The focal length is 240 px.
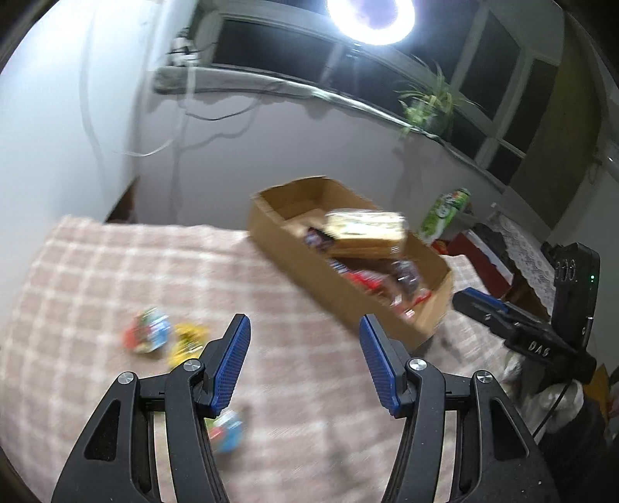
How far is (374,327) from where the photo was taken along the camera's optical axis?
10.3 centimetres

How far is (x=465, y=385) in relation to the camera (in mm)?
64

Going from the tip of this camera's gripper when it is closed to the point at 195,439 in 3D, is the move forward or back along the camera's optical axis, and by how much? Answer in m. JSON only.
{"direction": "back", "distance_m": 0.087}

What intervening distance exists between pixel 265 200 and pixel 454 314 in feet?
1.139

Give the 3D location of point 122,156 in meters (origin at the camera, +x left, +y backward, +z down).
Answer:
(0.461, -0.430, -0.254)

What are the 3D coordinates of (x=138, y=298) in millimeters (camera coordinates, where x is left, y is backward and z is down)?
(171, -198, 42)

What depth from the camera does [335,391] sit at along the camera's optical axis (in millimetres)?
200

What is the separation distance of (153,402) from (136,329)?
145 millimetres

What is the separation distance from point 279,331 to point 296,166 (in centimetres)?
57.0

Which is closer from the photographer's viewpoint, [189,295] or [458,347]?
[189,295]

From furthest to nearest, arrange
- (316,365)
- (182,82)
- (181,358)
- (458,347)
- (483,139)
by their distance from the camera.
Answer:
1. (483,139)
2. (182,82)
3. (458,347)
4. (316,365)
5. (181,358)

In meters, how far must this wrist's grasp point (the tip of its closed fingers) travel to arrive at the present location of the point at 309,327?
0.122

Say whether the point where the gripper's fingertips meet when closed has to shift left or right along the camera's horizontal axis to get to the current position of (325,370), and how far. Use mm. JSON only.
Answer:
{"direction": "right", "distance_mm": 21}

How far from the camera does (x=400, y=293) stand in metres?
0.307

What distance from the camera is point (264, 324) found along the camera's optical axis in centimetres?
23.0

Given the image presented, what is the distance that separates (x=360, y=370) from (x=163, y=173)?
0.711 meters

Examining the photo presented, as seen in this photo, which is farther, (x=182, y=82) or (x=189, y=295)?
(x=182, y=82)

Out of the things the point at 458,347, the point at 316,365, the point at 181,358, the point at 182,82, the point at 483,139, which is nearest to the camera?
the point at 181,358

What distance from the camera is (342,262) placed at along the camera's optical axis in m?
0.330

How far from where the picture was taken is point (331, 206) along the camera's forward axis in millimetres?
403

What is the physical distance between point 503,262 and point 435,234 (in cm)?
38.0

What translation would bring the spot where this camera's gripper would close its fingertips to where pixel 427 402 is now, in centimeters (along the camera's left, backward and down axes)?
(-3.8, 7.5, 1.0)

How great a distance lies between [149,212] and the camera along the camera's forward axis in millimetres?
661

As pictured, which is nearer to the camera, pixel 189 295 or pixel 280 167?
pixel 189 295

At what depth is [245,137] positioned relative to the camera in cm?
58.7

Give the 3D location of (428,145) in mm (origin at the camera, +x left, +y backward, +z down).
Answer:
(-438, -698, -400)

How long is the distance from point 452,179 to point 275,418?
1033 mm
